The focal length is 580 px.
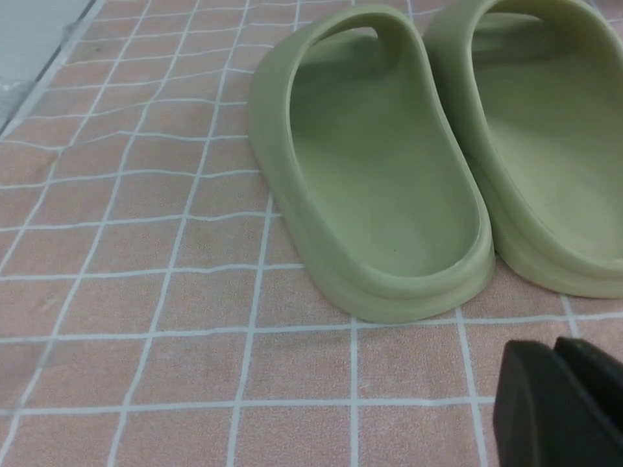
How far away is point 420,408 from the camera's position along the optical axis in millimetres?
238

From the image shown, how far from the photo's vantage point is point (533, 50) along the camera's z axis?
1.232 ft

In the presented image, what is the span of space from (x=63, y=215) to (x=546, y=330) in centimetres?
27.5

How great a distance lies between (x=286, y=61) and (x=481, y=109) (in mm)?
108

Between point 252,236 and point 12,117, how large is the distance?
9.98 inches

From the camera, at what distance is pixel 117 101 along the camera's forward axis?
44.5cm

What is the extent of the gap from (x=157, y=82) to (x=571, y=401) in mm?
426

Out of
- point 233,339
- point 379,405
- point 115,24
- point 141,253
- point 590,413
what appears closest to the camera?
point 590,413

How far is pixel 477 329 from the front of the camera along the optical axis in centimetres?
26.1

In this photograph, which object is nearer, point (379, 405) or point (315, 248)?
point (379, 405)

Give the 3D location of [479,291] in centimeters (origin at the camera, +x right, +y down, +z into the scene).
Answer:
(7.6, 2.6, 26.4)

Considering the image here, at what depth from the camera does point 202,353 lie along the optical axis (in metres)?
0.271

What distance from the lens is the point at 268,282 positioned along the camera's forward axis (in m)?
0.297

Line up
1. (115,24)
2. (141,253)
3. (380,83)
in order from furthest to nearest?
(115,24) > (380,83) > (141,253)

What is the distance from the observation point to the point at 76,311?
299 mm

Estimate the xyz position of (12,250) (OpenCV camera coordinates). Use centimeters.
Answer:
(-16.9, 1.0, 33.6)

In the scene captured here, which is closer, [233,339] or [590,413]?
[590,413]

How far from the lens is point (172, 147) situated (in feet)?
1.283

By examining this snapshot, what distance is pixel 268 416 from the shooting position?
24.3cm

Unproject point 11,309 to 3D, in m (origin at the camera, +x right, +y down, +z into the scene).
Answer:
(-0.154, 0.039, 0.305)

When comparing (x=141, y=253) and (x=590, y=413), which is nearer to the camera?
(x=590, y=413)

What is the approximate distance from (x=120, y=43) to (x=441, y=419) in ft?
1.425

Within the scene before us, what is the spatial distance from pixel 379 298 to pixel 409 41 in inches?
6.01
